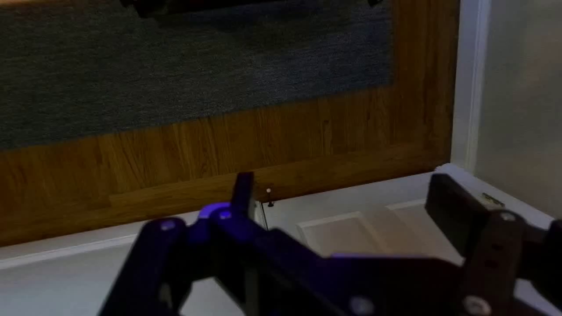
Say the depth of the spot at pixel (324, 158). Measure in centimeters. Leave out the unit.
140.2
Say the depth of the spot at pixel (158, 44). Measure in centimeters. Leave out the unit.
112.4
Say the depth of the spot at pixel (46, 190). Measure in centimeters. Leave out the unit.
123.1
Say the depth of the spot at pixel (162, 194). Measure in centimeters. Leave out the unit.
132.2
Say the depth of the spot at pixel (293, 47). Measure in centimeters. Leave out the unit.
121.0
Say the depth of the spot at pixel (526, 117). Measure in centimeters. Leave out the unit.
109.8
